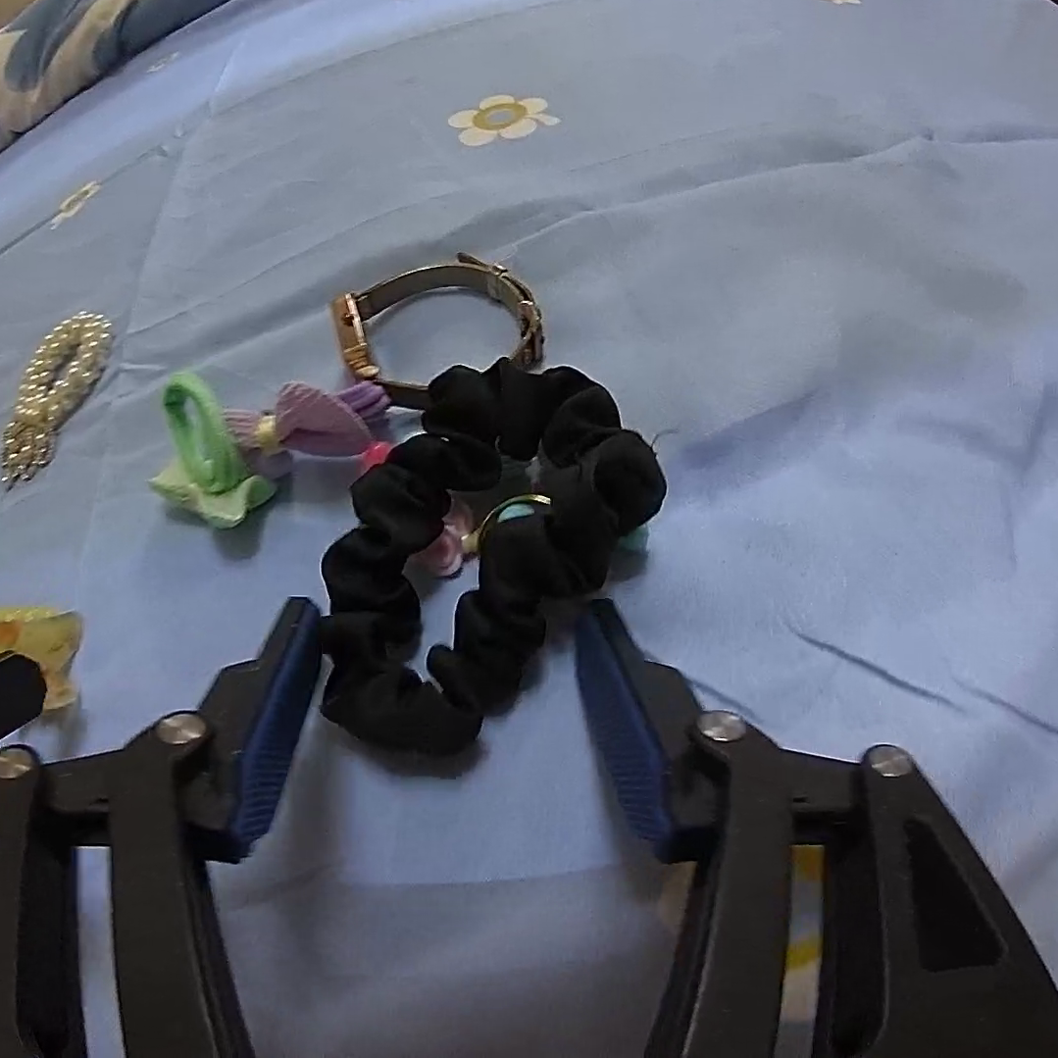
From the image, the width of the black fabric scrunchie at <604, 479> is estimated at 47 millimeters.
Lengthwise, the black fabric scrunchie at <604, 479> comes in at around 92 millimeters.
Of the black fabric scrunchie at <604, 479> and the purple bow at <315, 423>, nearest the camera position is the black fabric scrunchie.
